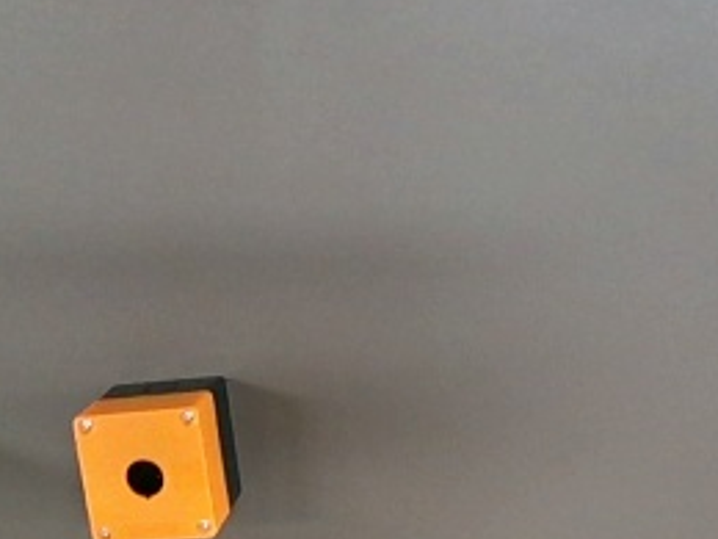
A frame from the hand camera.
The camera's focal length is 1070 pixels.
depth from camera for the spot at x=713, y=17 -> approx. 0.581 meters
Depth estimate for the spot at x=399, y=493, please. -> approx. 0.659 meters
What depth does the camera see the spot at x=42, y=366 at? -> approx. 0.672 meters
How far from the camera would you say the spot at x=385, y=471 is? -> approx. 0.657 meters
Find the depth of the spot at x=476, y=258. -> approx. 0.624 meters
What's the distance from my viewpoint to the spot at x=631, y=462? -> approx. 0.635 meters
Depth reading at the spot at x=131, y=476? -> approx. 0.612 meters
